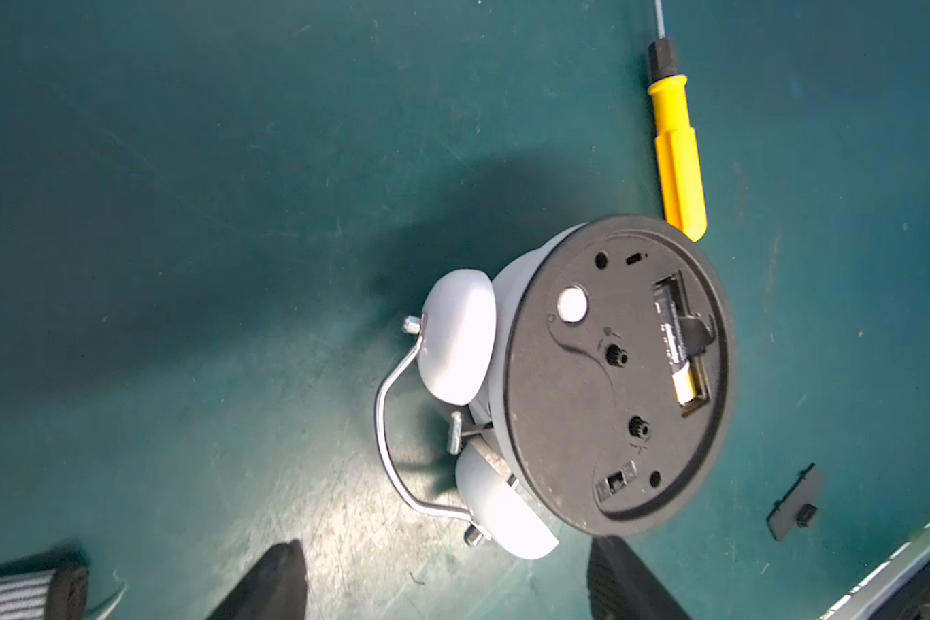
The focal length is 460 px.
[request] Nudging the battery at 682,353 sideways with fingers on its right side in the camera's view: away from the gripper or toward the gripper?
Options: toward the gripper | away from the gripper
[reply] toward the gripper
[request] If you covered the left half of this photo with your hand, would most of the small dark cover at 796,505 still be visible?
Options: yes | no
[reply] yes
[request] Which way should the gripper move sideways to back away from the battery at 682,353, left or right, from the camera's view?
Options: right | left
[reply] left
